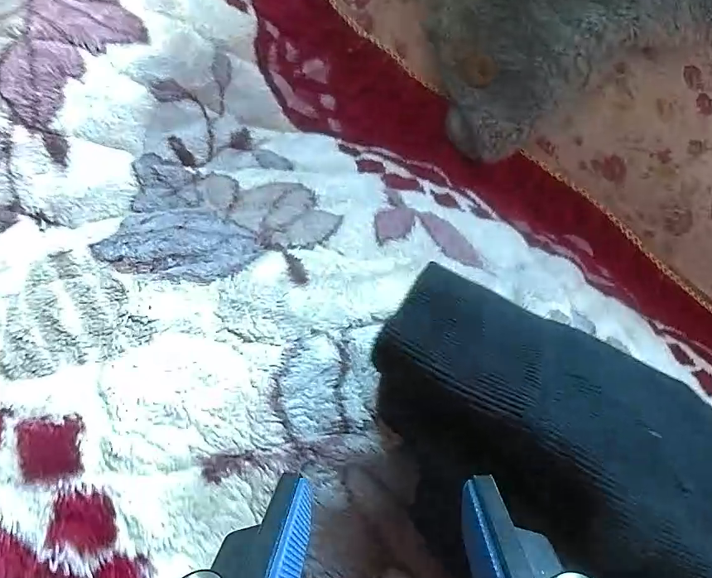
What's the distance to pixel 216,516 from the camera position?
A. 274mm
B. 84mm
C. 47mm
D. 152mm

D

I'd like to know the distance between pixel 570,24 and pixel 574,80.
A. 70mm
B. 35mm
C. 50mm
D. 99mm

C

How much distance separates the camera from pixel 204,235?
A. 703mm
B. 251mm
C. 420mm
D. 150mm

B

